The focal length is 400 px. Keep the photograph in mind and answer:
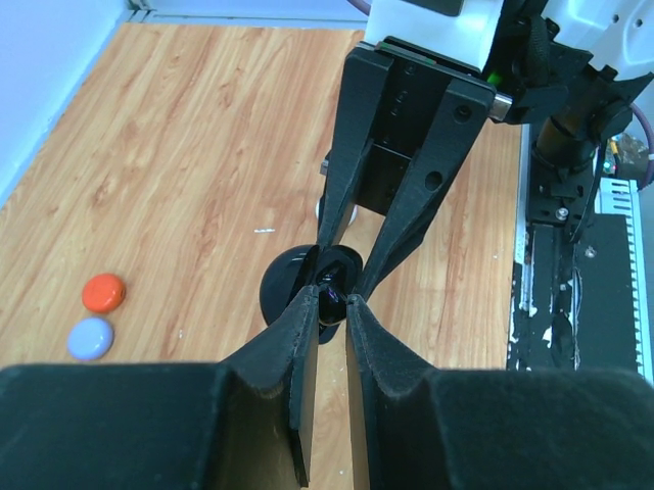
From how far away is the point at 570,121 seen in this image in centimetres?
38.2

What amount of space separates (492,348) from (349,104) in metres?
0.314

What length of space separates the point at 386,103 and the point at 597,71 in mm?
259

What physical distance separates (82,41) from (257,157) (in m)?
0.443

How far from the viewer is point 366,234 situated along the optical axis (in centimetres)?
47.9

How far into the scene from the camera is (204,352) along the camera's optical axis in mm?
445

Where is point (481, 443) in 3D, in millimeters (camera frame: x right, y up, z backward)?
(11, -15, -30)

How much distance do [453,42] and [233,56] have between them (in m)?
0.565

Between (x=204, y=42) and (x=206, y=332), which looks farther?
(x=204, y=42)

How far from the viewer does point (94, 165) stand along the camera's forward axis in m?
0.591

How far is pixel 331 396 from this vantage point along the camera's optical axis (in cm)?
40.6

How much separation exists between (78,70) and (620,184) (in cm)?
86.0

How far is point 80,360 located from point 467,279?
17.70 inches

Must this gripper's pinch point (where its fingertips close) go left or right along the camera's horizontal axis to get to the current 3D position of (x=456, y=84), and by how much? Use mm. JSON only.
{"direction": "right", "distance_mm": 55}

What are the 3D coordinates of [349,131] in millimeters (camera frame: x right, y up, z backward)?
(8, 58, -196)

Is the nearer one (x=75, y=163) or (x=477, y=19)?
(x=477, y=19)

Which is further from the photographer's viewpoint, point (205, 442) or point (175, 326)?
point (175, 326)

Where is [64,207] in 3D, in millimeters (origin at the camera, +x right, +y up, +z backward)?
(-384, 58, -564)

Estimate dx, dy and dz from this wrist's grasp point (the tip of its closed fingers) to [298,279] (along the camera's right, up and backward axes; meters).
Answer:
(-0.014, 0.005, -0.022)

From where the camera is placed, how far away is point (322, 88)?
0.593 m

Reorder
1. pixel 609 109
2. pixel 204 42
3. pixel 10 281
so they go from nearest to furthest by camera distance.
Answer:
pixel 609 109
pixel 10 281
pixel 204 42

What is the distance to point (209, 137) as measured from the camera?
58.3 centimetres

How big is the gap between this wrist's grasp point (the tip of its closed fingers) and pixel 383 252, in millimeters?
58

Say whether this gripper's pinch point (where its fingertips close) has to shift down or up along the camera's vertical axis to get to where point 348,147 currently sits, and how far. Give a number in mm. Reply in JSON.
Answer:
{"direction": "up", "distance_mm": 69}

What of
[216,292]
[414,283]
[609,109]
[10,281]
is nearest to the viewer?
[609,109]

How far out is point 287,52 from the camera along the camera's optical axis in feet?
2.099

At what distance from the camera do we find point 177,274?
49.2 cm
